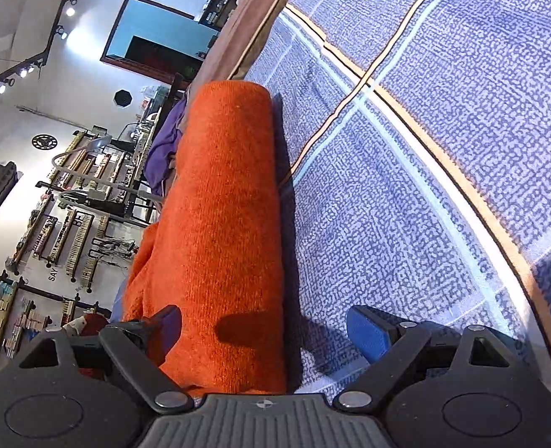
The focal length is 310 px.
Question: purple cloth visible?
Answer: Yes

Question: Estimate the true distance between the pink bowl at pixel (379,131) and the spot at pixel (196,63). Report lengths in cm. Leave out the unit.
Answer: Not in frame

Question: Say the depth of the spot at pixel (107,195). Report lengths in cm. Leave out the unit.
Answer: 375

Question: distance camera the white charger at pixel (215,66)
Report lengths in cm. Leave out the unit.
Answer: Not found

